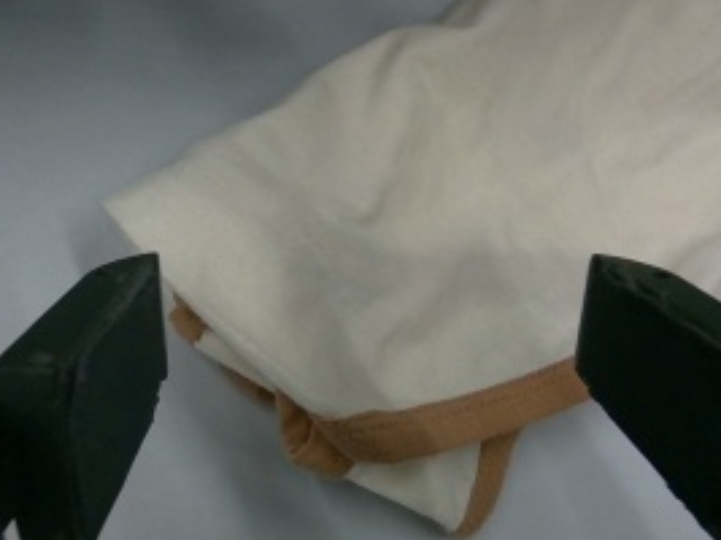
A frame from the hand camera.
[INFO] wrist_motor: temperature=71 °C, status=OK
<question>How far are point [374, 328] and the tan-trimmed cloth located at [506, 201] from each other (centimetres)?</question>
<answer>Estimated: 6.6 cm.</answer>
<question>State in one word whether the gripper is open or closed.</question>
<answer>Open</answer>
<question>Checking: how far is point [374, 328] from my camera right now (centimetres)?</question>
<answer>16.9 cm from the camera.</answer>
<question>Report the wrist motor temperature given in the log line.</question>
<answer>The wrist motor temperature is 71 °C.</answer>
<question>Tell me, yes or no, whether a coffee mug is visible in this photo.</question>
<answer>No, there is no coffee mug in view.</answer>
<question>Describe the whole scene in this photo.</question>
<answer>A cream piece of fabric with tan-brown edging lies crumpled on a plain, pale grey surface. Its edges are folded over near the bottom of the view. Two dark gripper fingers come in from the left and right sides.</answer>
<question>Find the depth of the tan-trimmed cloth located at [506, 201]. Answer in centimetres.</question>
<answer>Maybe 19.8 cm.</answer>
